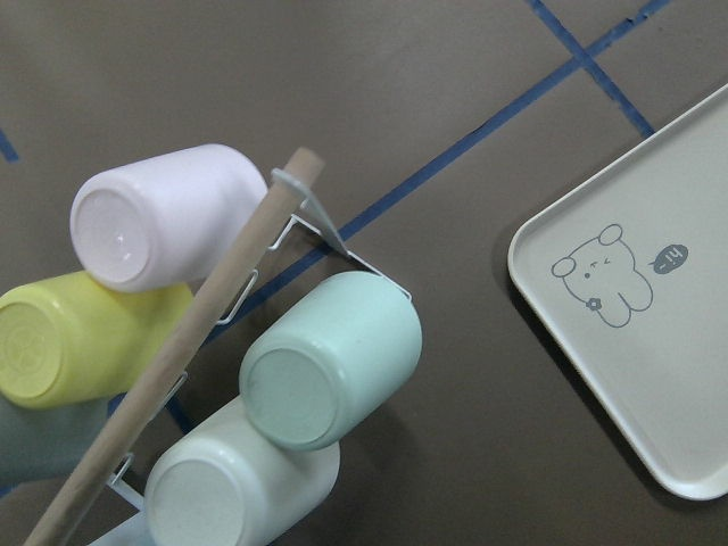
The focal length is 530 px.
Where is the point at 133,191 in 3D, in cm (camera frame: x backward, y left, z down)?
(-24.4, 10.6, -3.9)

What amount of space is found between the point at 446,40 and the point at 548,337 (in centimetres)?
23.7

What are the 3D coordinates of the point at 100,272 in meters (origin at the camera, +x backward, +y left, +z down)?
(-0.257, 0.128, -0.002)

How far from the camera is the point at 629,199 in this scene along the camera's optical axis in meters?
0.381

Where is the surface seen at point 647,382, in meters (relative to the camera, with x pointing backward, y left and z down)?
(-0.367, -0.197, 0.074)

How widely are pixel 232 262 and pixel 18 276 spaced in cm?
28.8

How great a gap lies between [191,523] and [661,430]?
0.309 metres

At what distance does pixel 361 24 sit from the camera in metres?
0.414

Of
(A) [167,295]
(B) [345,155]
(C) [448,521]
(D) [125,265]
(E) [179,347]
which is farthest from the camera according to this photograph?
(B) [345,155]

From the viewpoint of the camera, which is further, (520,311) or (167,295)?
(520,311)

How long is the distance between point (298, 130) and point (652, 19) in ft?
0.923

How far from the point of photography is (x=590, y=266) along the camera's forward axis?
378mm

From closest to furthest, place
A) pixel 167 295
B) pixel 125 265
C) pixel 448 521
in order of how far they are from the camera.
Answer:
pixel 125 265
pixel 167 295
pixel 448 521

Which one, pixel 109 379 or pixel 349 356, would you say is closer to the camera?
pixel 349 356

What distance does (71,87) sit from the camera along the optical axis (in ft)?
1.399

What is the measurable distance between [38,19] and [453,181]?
0.367 m

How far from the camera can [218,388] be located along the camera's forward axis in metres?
0.390

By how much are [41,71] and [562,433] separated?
0.492m

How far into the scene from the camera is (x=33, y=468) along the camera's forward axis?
27.4 centimetres

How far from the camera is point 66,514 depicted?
0.726ft

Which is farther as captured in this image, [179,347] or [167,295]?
[167,295]

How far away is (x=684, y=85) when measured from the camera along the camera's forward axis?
0.391m

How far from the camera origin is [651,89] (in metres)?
0.393
